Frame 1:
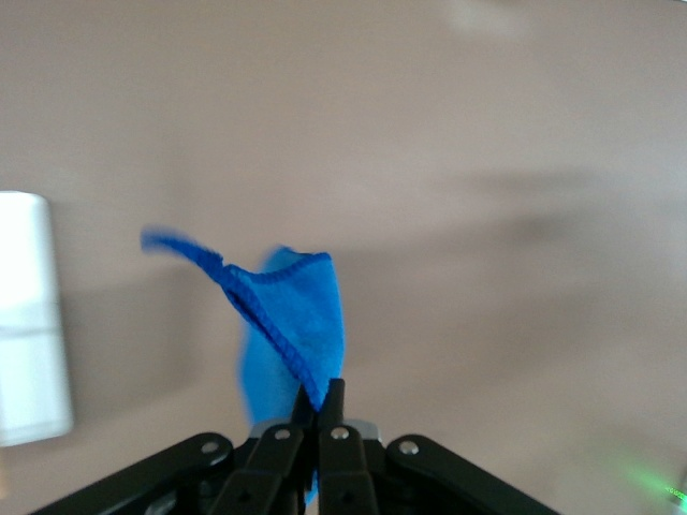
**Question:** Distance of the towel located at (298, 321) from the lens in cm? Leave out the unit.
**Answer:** 20.2

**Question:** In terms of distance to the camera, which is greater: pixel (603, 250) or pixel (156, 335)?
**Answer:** pixel (603, 250)

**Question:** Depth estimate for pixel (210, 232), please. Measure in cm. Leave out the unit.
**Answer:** 46.6

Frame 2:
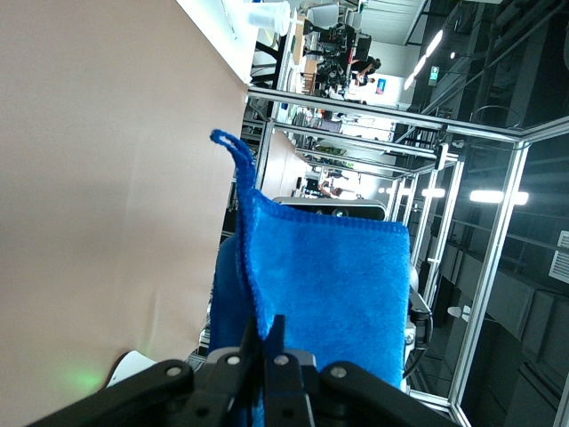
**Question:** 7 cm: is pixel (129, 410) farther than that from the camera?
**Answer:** Yes.

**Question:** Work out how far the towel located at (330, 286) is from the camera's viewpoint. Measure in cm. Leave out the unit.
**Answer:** 17.8

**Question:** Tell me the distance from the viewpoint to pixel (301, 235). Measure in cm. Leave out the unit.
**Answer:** 18.1

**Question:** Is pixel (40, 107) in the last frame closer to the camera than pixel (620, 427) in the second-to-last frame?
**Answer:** Yes.

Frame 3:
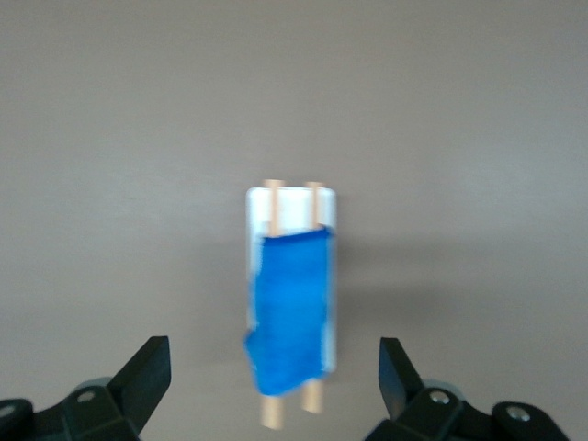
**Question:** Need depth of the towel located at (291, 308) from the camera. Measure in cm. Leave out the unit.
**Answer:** 34.1

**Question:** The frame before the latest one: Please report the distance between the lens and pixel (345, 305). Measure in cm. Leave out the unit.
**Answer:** 17.7

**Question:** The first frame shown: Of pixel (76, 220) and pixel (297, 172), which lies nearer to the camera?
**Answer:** pixel (76, 220)

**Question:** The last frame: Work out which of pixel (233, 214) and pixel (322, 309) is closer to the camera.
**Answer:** pixel (322, 309)

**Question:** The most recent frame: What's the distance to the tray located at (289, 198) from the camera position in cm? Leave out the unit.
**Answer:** 42.0

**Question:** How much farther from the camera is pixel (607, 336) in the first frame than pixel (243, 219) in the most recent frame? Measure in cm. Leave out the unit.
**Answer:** 27.0

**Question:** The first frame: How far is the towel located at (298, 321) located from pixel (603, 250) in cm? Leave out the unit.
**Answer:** 70.8

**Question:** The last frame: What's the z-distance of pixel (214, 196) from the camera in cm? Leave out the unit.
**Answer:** 47.0

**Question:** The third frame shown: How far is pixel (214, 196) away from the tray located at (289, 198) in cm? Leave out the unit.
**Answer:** 11.2

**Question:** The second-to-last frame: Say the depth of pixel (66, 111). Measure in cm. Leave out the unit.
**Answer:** 57.0

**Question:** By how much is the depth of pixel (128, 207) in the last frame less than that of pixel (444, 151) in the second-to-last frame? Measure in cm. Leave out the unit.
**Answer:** 64.8

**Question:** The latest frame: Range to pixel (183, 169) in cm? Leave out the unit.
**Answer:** 46.9

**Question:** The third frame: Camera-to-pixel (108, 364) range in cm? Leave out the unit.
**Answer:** 46.5

